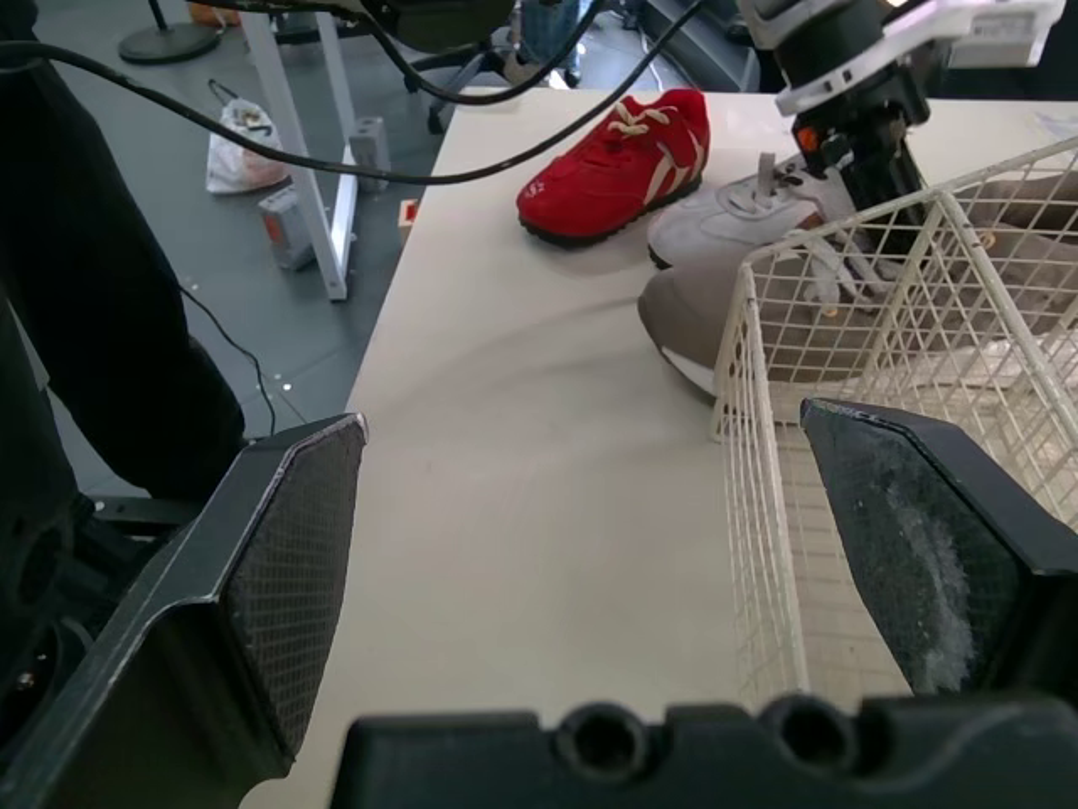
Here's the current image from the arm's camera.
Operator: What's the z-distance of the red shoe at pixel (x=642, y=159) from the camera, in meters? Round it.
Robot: 0.44 meters
